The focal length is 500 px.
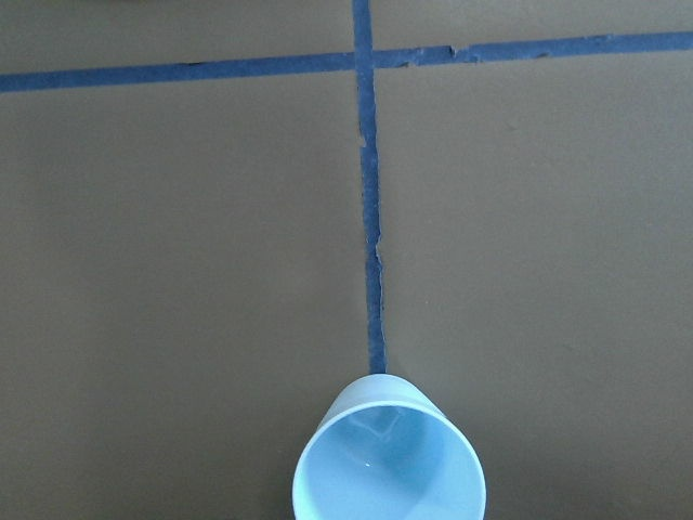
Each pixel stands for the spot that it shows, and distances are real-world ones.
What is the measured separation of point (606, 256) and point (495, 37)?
13.5 cm

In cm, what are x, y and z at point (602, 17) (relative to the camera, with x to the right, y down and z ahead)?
(13.9, -13.1, 27.2)

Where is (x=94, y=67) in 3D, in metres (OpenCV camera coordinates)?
(-0.142, -0.107, 0.281)

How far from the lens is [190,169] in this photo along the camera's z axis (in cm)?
28.1

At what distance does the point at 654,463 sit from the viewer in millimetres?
279

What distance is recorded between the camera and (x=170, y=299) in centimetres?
28.4

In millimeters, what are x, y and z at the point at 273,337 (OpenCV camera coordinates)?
(-42, 45, 283)

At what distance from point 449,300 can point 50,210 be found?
9.12 inches

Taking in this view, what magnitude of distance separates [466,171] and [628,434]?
0.17m

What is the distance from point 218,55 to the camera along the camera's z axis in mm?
279

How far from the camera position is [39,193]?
0.932 feet

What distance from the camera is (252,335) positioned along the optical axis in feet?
0.93

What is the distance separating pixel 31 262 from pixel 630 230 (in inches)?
13.26

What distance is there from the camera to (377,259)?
280mm

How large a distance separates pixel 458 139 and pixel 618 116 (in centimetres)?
8.8

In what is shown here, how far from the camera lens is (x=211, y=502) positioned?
0.29 metres

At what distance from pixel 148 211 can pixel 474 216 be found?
0.18 metres

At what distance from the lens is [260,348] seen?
0.28m
